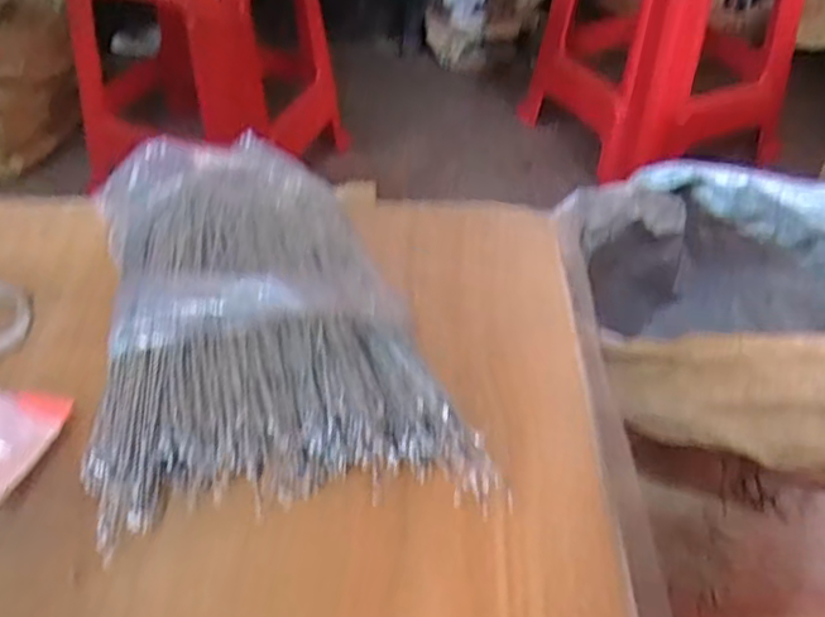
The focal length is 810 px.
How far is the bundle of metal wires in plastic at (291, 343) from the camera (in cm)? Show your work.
Opposite edges: (147, 139), (147, 531)
Actual size ≈ 18.5 cm
Apparent size = 531 − 139 = 392 px
Depth = focal length × actual size / apparent size = 810 × 18.5 / 392 = 38.2 cm
